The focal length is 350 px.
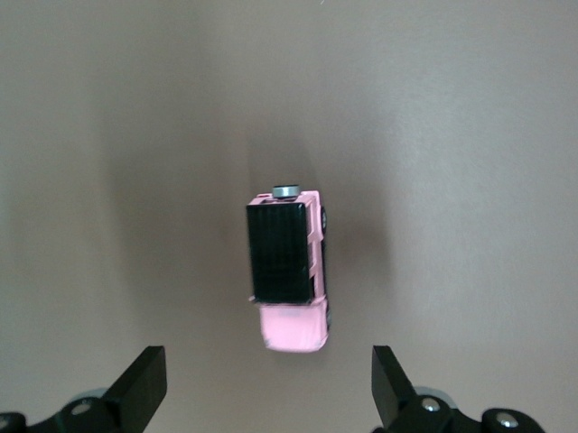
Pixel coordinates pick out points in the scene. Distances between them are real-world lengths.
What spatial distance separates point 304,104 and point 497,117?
0.418 ft

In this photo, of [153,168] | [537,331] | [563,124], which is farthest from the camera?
[153,168]

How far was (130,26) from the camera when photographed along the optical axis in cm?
27.2

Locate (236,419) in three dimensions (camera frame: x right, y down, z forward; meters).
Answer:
(-0.049, 0.174, 0.303)

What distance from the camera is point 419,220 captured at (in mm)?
245

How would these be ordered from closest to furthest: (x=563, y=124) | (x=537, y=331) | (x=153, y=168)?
(x=563, y=124)
(x=537, y=331)
(x=153, y=168)

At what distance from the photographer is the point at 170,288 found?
0.30 meters

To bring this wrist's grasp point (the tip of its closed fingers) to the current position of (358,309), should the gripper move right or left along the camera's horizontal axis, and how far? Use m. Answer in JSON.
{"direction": "right", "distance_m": 0.061}

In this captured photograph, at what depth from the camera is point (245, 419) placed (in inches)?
11.86

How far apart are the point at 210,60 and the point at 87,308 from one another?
0.801 ft

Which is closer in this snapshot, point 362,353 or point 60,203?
point 362,353

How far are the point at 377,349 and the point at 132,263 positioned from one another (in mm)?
236

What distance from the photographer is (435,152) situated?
0.773 ft

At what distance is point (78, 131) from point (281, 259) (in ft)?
0.71

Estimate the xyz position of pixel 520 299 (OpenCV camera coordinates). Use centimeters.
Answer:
(15.5, 5.3, 23.5)

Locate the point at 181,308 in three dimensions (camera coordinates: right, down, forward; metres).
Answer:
(-0.095, 0.075, 0.300)

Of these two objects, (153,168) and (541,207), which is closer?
(541,207)

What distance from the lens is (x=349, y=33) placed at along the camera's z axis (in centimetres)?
23.8

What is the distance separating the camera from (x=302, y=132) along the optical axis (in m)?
0.26

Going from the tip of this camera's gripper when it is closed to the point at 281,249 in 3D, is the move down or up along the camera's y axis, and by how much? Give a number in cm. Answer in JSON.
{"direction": "up", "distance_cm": 4.4}

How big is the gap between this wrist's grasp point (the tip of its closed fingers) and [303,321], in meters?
0.07

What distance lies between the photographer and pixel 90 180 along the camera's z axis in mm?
301

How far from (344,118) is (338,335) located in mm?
163

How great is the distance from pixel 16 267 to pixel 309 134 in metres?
0.30

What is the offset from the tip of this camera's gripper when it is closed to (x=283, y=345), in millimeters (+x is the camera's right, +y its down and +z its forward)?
(4, 24, 77)

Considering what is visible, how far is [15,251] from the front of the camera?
0.32m

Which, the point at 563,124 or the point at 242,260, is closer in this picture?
the point at 563,124
